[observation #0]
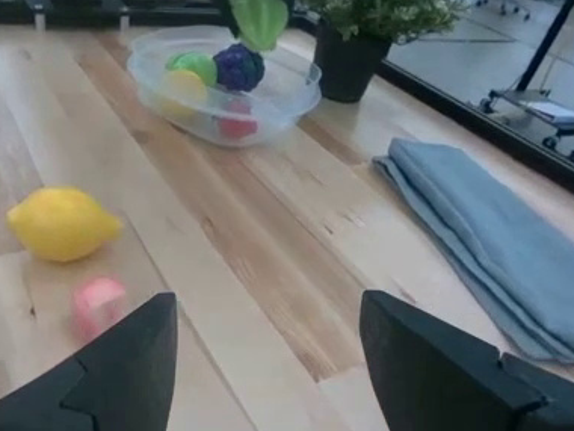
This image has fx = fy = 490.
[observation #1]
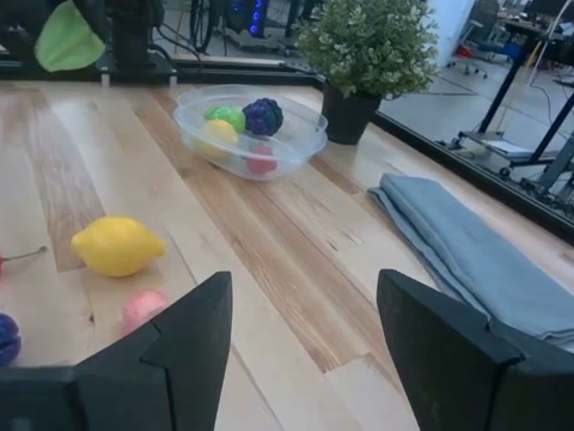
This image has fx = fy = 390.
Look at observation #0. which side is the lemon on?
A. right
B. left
B
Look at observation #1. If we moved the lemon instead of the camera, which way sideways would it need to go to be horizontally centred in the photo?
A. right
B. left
A
